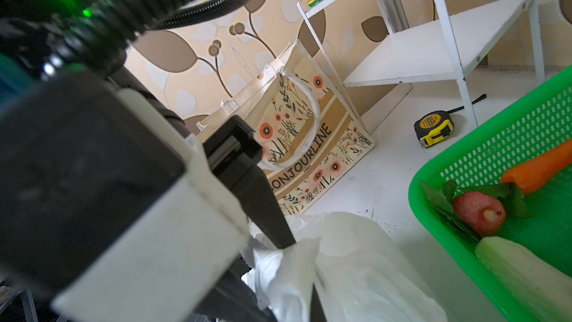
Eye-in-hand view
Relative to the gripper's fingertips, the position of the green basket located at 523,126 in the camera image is higher.
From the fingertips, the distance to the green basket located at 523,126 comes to 39.5 centimeters.
